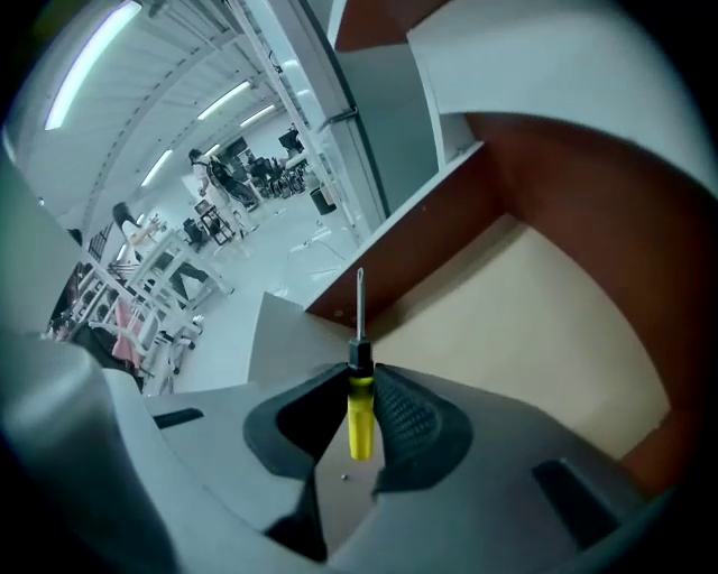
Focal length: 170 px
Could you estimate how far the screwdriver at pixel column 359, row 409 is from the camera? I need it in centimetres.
10.0
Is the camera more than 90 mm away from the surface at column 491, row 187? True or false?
True
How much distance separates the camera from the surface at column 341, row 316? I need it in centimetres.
24.1
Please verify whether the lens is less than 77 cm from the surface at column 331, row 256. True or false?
False
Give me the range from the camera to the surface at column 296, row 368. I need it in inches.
6.9
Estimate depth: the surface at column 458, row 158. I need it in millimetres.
123
